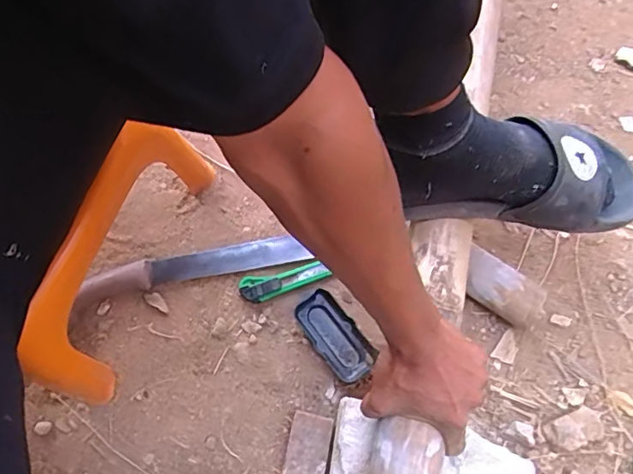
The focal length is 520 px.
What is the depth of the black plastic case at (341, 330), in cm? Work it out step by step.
Opposite edges: (304, 299), (366, 378)
Physical size ~ 11.6 cm
Size in pixels = sqrt((366 - 304)**2 + (378 - 299)**2) = 100 px
Distance from the camera = focal length * physical size / size in pixels = 520 * 11.6 / 100 = 60.3 cm
